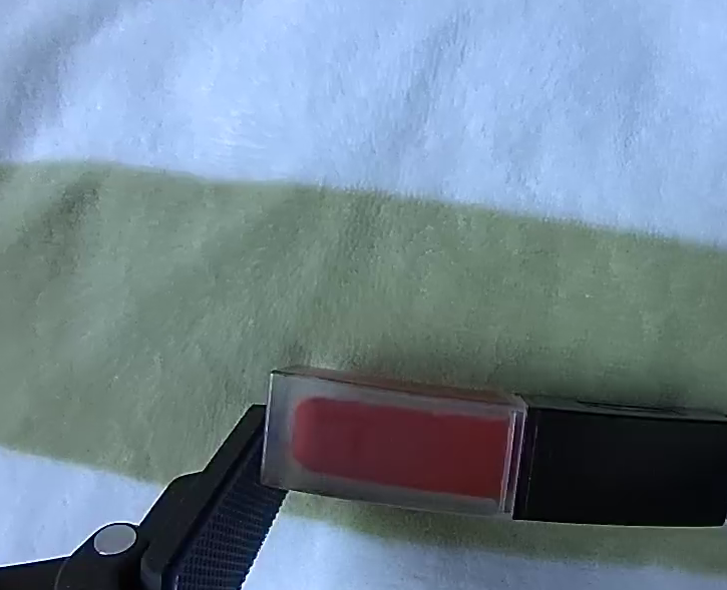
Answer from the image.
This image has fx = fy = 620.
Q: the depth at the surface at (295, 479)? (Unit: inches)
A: 4in.
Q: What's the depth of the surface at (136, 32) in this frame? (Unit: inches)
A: Maybe 5in.
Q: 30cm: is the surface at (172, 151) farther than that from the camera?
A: no
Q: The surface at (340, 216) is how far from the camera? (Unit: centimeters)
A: It's roughly 13cm from the lens.
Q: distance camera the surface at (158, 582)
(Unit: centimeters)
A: Around 8cm.
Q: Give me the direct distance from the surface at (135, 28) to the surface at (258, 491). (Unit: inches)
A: Approximately 4in.
